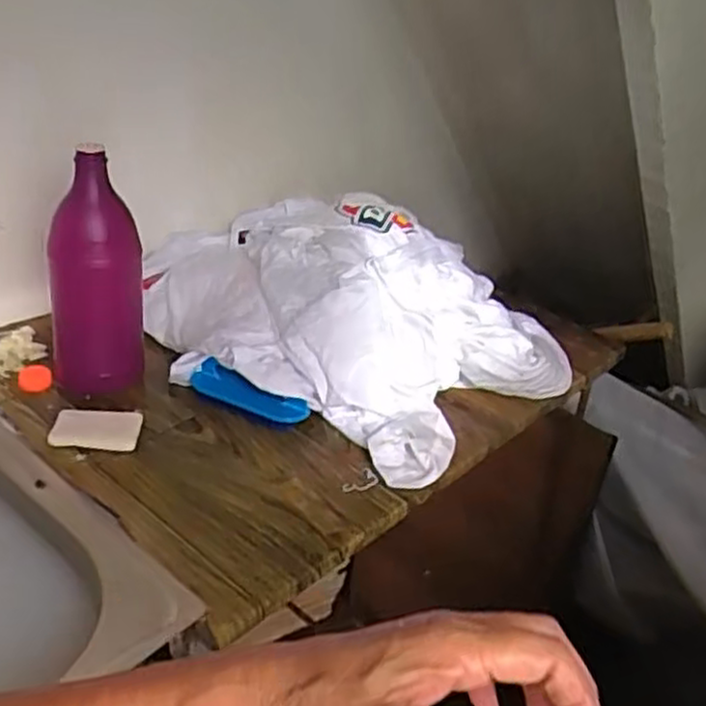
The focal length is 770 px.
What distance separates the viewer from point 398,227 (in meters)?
0.925

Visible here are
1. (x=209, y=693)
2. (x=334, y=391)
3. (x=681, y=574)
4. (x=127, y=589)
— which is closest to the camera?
(x=209, y=693)

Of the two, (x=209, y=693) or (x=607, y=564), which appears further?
(x=607, y=564)

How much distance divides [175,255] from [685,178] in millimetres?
678

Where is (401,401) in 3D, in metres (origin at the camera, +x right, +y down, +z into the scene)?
(0.050, 0.050, 0.804)

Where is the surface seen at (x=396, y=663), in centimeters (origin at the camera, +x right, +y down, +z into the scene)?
(1.7, 11.8, 29.6)

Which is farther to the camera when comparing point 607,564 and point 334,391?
point 607,564

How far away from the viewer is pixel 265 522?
670 millimetres

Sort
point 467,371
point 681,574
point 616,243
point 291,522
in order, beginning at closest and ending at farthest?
point 291,522 → point 467,371 → point 681,574 → point 616,243

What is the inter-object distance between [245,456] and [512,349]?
1.046 feet

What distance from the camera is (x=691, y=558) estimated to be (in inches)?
43.20

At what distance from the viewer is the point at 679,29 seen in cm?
77.2

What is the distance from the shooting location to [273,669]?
0.298 m

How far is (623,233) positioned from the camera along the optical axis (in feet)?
5.112

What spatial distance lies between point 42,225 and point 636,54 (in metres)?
0.666

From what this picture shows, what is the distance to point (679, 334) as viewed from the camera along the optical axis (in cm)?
128.9

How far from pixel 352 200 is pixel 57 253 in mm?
437

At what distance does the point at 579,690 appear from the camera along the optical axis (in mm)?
303

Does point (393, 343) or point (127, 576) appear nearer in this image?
point (127, 576)

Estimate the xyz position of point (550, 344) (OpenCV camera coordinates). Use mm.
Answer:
(241, -11, 942)

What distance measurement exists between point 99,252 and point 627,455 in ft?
2.737

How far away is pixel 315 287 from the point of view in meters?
0.801

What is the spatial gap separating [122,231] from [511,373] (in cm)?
42.9
